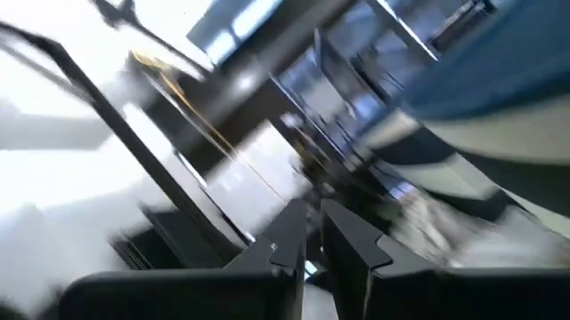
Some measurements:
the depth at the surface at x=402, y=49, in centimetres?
320.1cm
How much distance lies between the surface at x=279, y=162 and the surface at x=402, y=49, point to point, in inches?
74.1in
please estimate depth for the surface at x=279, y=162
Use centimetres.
348.1cm
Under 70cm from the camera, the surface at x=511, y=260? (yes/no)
yes
